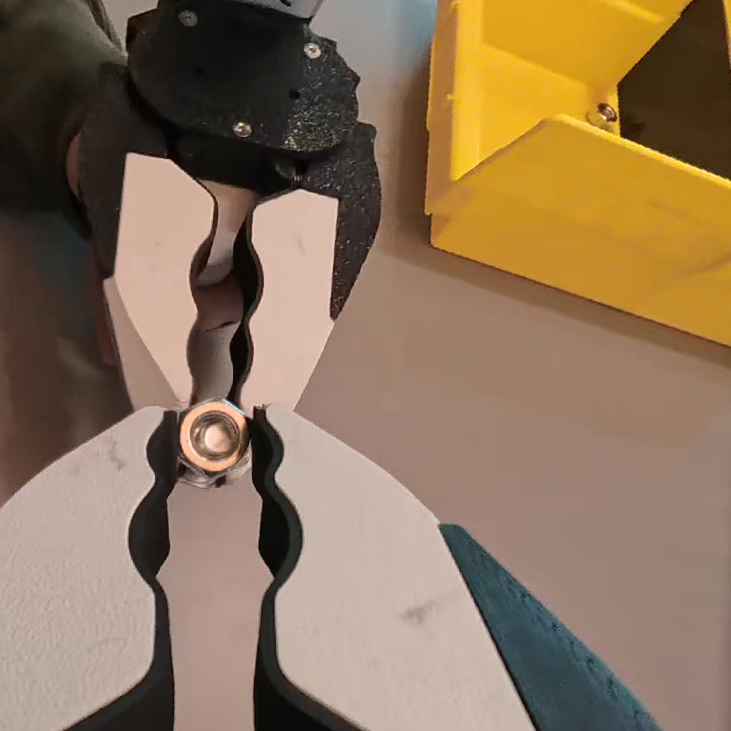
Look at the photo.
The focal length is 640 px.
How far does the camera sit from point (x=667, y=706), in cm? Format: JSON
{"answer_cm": 32.9}

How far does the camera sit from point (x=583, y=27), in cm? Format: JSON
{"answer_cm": 49.7}

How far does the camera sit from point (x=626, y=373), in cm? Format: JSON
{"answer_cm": 42.1}

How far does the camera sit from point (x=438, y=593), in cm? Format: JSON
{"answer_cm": 8.4}

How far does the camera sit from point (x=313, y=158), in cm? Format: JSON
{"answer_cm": 20.9}

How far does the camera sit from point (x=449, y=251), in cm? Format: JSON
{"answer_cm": 40.3}

